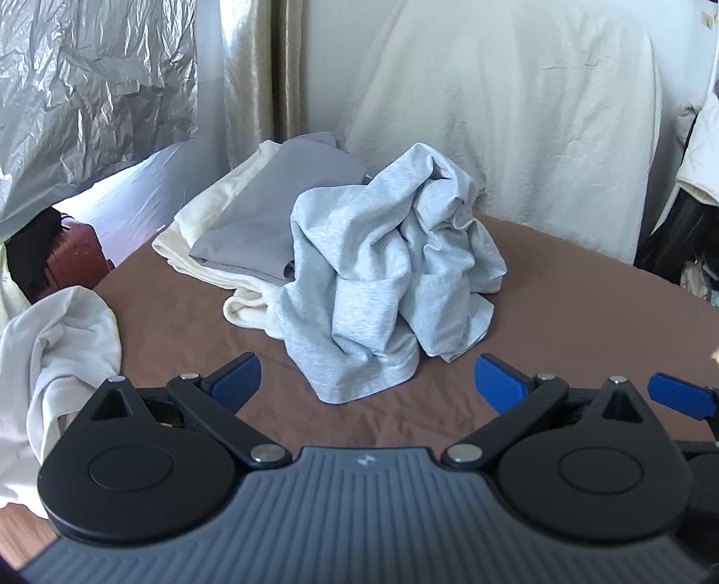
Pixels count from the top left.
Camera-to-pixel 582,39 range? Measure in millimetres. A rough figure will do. About 528 millimetres.
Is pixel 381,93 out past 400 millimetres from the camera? Yes.
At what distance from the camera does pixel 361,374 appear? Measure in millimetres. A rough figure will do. About 355 millimetres.
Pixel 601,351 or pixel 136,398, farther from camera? Pixel 601,351.
